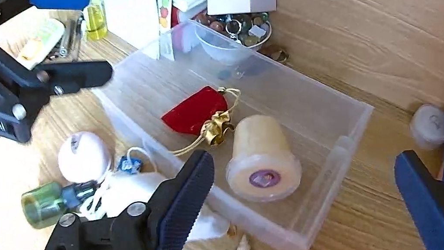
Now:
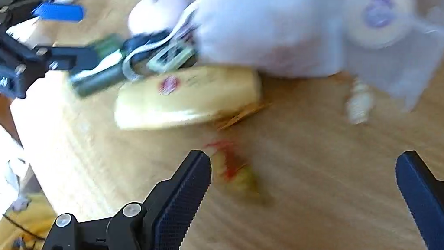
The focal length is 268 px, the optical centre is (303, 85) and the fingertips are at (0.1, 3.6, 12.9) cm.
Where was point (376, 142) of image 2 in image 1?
out of view
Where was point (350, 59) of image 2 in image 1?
[242, 213]
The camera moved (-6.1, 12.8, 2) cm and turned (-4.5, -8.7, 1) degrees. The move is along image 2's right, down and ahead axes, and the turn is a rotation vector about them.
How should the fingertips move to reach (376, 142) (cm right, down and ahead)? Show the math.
In image 1: out of view, so can't triangulate
Depth by eye: about 18.3 cm
Right of the camera: about 5.2 cm
Down from the camera: about 4.0 cm
Offset = (right, down, depth) - fingertips = (5.2, 4.0, 18.3) - (0.1, 3.6, 12.9) = (5.1, 0.4, 5.4) cm
Between the fingers? no
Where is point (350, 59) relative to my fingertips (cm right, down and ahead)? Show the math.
In image 1: (242, 213)
Lens distortion: too large to triangulate
Depth by eye: about 21.6 cm
Right of the camera = (x - centre x) * depth / focal length = (350 - 303) * 21.6 / 268 = 3.8 cm
Down from the camera = (y - centre y) * depth / focal length = (59 - 85) * 21.6 / 268 = -2.1 cm
Offset = (right, down, depth) - fingertips = (3.8, -2.1, 21.6) - (0.1, 3.6, 12.9) = (3.7, -5.7, 8.7) cm
Between the fingers? no
